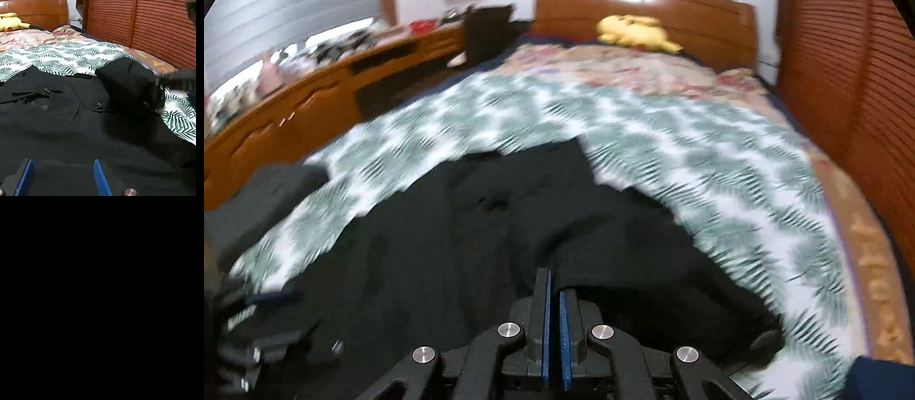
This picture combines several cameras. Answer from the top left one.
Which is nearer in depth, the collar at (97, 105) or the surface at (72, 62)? the collar at (97, 105)
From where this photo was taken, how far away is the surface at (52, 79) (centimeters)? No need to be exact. roughly 45 centimetres
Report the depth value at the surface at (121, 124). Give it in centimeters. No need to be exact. roughly 33 centimetres
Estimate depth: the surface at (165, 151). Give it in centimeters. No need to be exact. roughly 27 centimetres
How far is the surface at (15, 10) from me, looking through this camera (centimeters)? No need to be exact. roughly 138 centimetres
